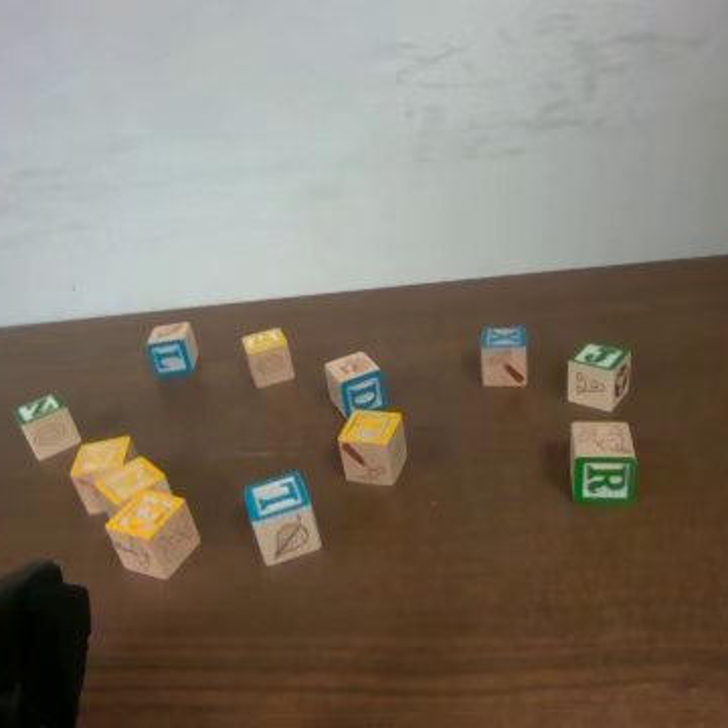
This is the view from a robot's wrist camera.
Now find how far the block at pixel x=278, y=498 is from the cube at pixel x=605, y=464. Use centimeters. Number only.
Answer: 16.6
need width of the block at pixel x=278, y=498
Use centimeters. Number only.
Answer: 3.0
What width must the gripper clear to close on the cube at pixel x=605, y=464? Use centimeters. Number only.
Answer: 3.2
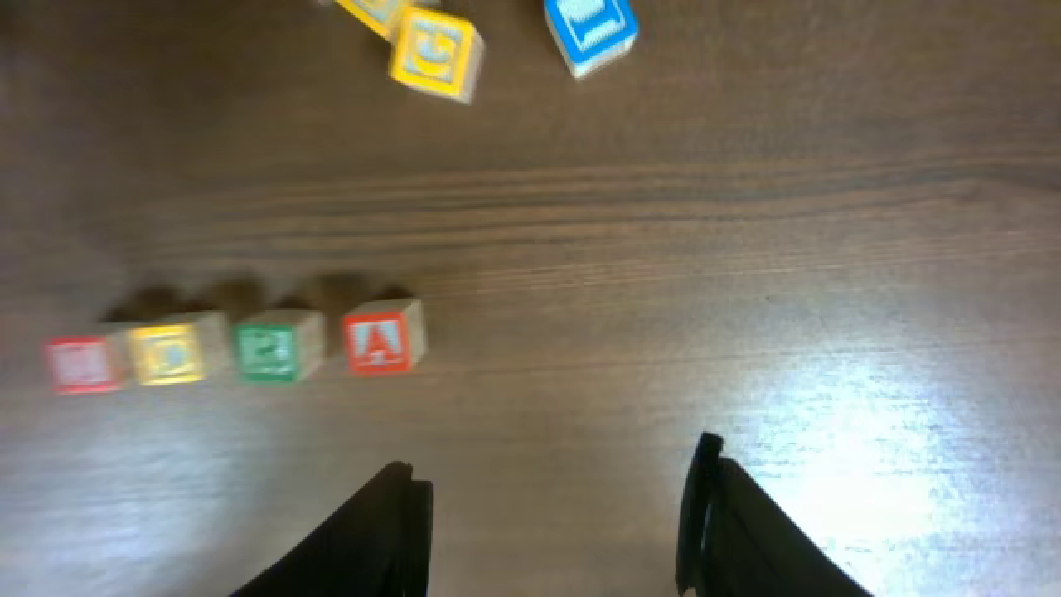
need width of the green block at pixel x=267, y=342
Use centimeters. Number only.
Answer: 3.1
